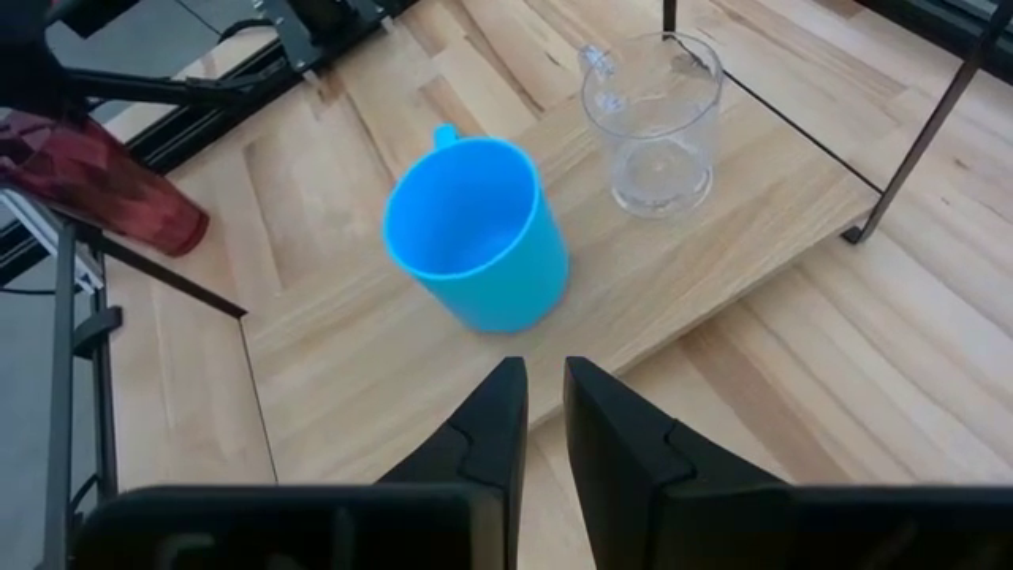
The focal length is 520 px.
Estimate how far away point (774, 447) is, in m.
0.29
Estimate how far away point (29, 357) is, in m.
0.56
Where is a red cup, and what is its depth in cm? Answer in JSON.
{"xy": [68, 165], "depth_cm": 42.3}
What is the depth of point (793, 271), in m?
0.33
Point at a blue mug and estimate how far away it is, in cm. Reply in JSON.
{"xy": [472, 238], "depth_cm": 34.2}
